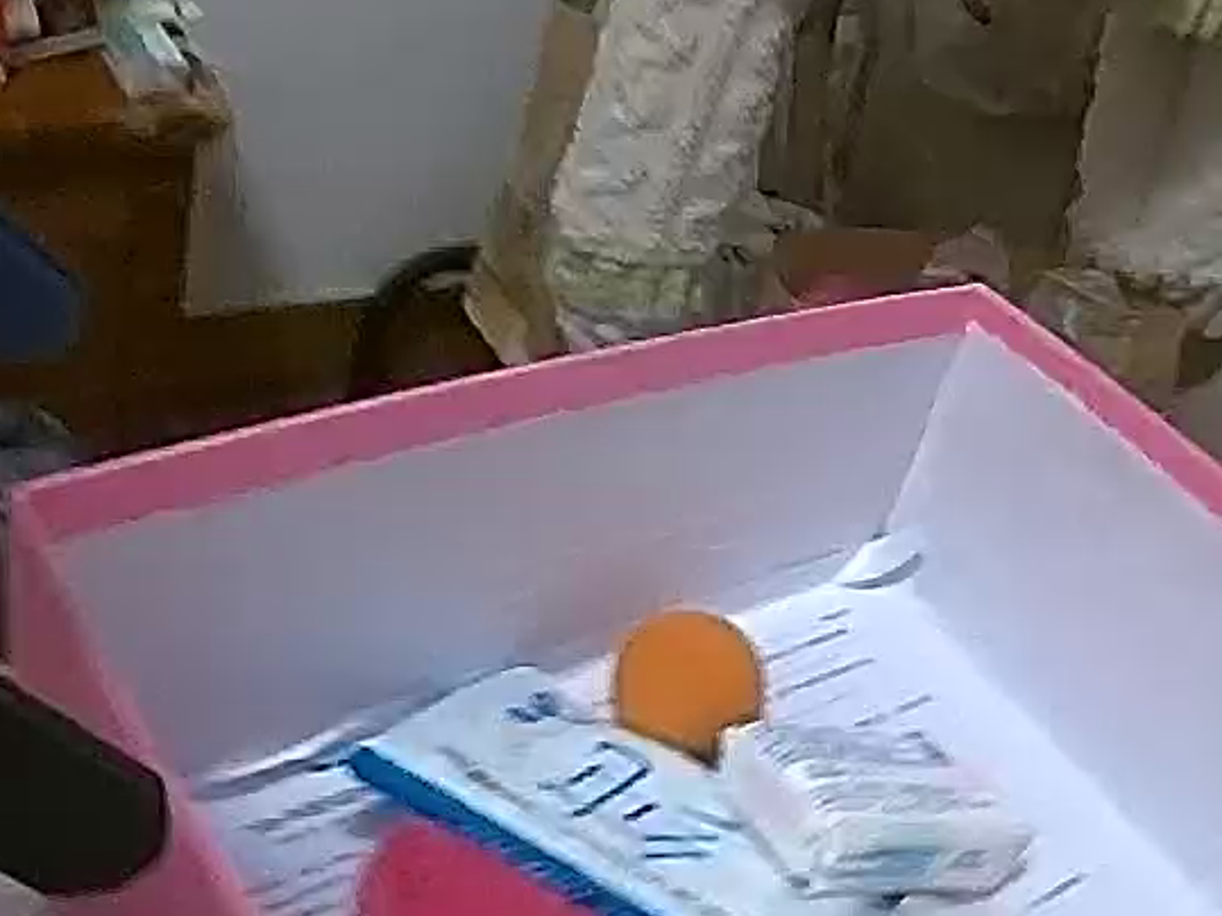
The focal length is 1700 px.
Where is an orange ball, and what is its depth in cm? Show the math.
Position in the image: (688, 676)
Endpoints: (618, 650), (762, 709)
Size in pixels = √((762 - 618)² + (709 - 650)²) = 156 px
Actual size ≈ 4.0 cm
Depth = focal length × actual size / size in pixels = 1700 × 4.0 / 156 = 43.6 cm
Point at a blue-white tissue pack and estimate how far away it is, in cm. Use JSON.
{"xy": [626, 835], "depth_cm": 38.9}
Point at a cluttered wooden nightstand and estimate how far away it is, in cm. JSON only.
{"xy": [112, 207], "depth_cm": 106.8}
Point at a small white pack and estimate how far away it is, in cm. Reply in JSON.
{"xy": [887, 812], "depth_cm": 39.9}
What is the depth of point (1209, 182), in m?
1.170
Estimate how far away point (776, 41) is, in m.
0.964
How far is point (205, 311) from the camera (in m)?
1.598
